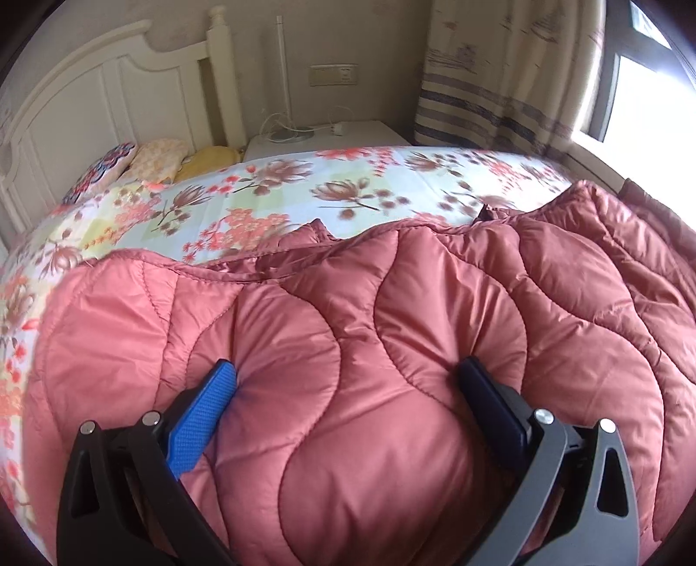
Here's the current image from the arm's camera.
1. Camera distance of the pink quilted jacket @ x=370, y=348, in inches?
4.0 inches.
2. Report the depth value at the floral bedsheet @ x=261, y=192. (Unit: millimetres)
276 millimetres.
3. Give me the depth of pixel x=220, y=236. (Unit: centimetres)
23.0 centimetres.
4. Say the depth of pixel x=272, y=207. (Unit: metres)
0.256 metres.
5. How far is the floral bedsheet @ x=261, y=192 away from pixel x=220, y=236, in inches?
3.1 inches.
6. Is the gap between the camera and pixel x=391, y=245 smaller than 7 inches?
Yes.
